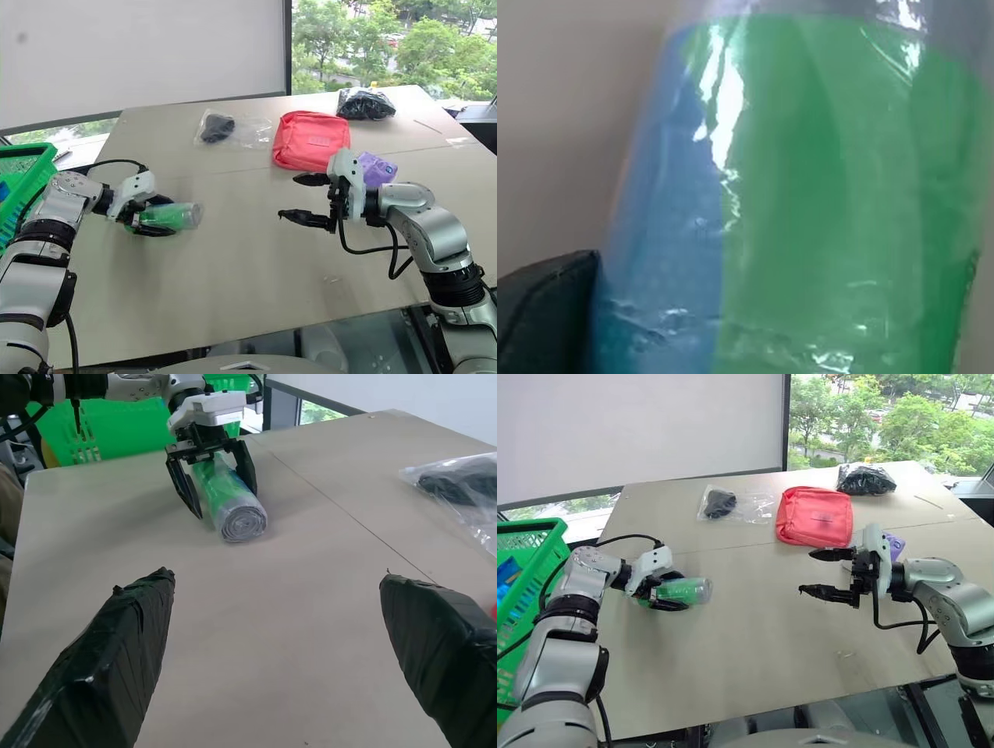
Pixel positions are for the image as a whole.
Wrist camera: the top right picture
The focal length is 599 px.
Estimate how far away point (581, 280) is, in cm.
8.2
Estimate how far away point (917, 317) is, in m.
0.073
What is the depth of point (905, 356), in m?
0.071
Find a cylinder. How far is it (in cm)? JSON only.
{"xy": [804, 308], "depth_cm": 7.0}
